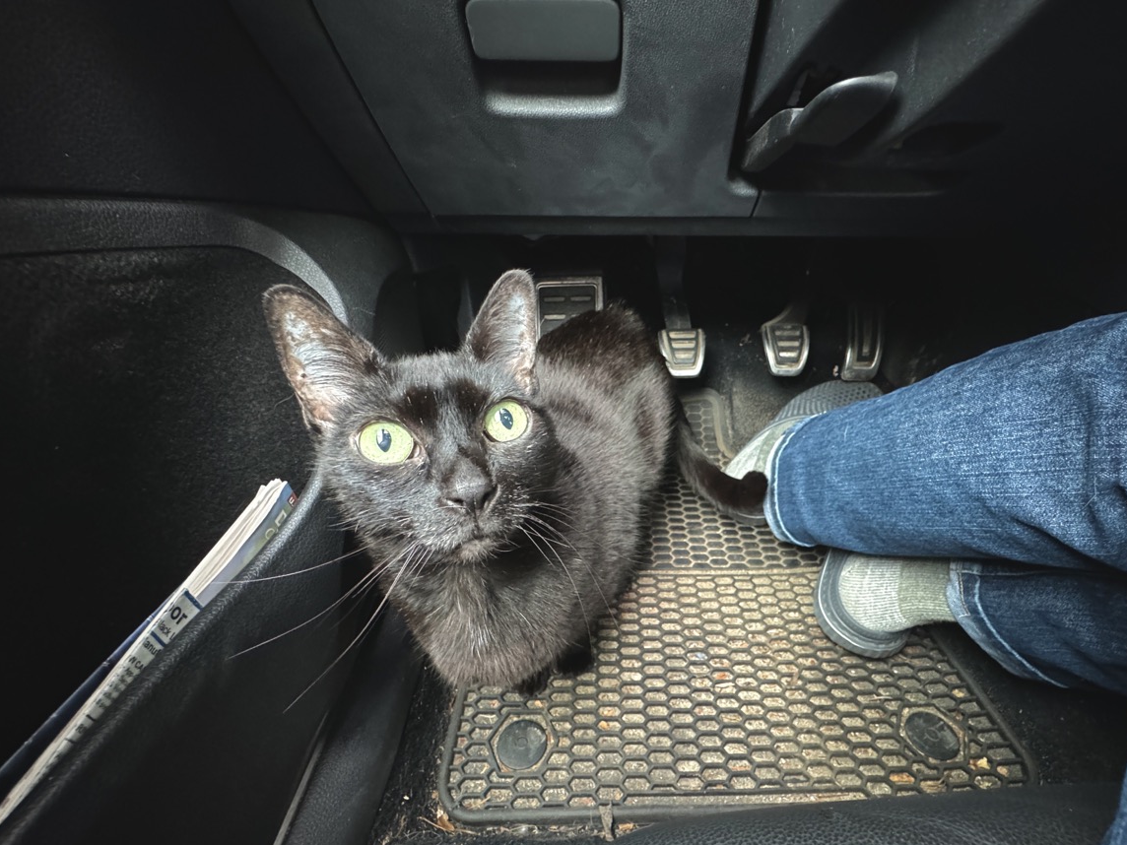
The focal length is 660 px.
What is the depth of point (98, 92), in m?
0.314
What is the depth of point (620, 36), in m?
0.373
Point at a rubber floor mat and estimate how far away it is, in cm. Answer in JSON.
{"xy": [721, 692], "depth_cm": 43.6}
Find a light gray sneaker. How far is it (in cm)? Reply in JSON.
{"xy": [791, 417], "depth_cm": 60.9}
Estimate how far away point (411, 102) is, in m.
0.405
